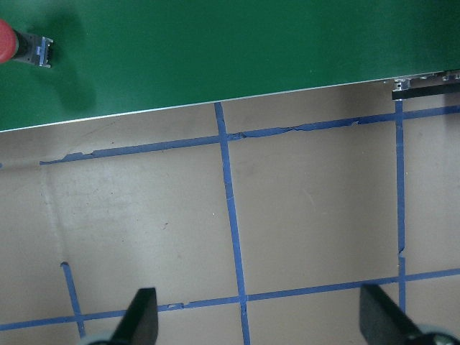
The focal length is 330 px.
The displacement from the fingertips to the red button in the end-effector frame is 21.0cm to the left, 16.4cm up and 15.1cm forward.
